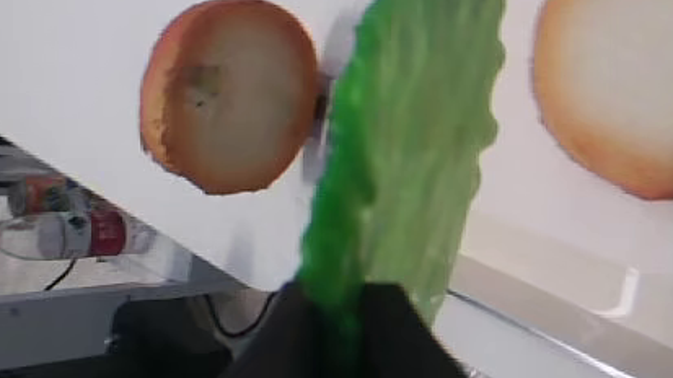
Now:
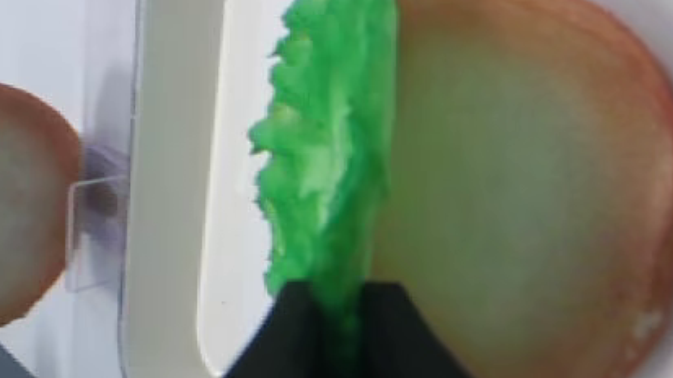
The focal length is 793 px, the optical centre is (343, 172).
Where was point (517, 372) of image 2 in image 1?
out of view
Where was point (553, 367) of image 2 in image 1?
out of view
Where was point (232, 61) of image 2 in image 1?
out of view
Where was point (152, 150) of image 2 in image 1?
hidden
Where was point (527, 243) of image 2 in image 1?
out of view
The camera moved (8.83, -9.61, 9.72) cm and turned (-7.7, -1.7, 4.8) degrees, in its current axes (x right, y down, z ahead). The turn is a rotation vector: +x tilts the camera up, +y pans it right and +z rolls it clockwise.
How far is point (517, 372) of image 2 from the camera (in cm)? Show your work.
In image 1: out of view, so can't triangulate
Estimated depth ≈ 16.6 cm
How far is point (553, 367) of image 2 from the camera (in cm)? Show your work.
In image 1: out of view, so can't triangulate
Estimated depth ≈ 16.2 cm
